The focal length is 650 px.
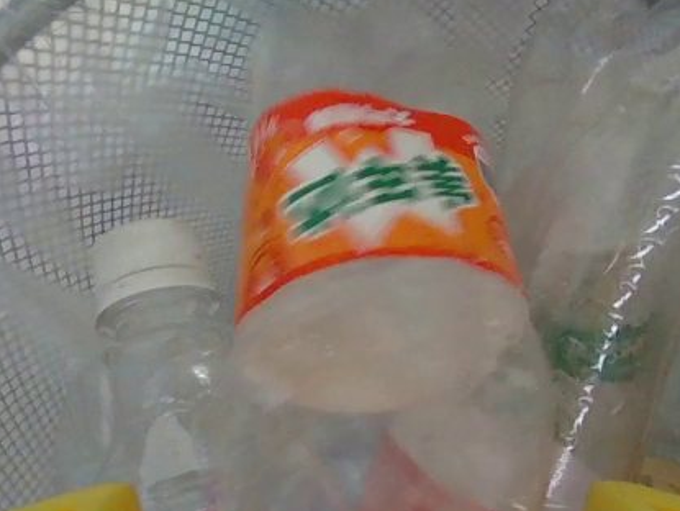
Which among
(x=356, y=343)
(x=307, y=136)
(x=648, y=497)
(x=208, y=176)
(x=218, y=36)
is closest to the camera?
(x=648, y=497)

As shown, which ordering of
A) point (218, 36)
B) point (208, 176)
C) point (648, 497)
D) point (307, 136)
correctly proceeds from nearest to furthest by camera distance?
point (648, 497), point (307, 136), point (218, 36), point (208, 176)

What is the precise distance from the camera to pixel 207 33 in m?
0.15

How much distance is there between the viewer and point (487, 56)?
0.553 feet

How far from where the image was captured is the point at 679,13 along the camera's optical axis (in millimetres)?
138

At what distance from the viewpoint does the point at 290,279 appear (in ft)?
0.36

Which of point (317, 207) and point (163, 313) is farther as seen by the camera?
point (163, 313)

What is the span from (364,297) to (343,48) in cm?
8.0

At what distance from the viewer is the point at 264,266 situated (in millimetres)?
116

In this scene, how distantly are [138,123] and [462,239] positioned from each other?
88mm

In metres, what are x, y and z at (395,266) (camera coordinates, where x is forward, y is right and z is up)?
(0.108, 0.009, -0.002)

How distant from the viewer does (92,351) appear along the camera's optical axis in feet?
0.55

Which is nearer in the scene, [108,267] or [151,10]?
[151,10]

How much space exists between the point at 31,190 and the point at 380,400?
0.10m

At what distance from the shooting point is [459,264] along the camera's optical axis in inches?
4.30

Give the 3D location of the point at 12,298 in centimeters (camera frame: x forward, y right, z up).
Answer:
(14.7, -7.5, -1.0)

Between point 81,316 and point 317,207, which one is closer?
point 317,207

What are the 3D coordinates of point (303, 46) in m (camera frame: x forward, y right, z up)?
(0.159, -0.009, 0.051)

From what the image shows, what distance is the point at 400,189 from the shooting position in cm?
11.6

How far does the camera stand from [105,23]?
0.454ft

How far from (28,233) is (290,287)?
2.95 inches

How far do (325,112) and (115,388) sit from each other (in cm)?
8.4

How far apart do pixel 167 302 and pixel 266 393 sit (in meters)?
0.07
